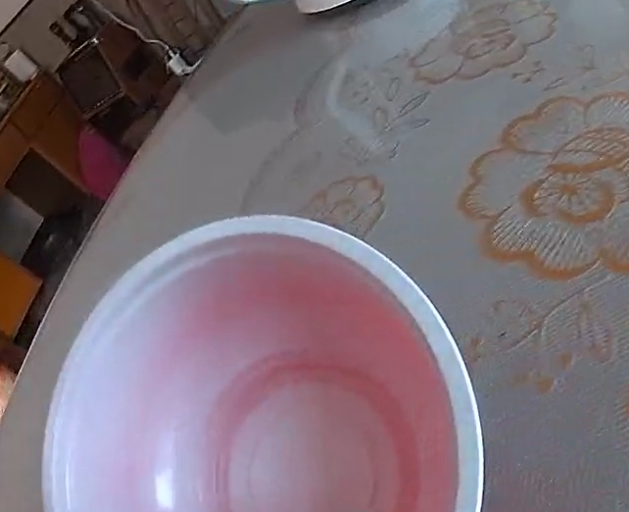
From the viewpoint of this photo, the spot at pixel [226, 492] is 16 centimetres away.
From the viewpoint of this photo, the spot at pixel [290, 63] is 47 centimetres away.
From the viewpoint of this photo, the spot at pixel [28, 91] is 260 centimetres away.
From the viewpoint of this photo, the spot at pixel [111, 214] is 50 centimetres away.
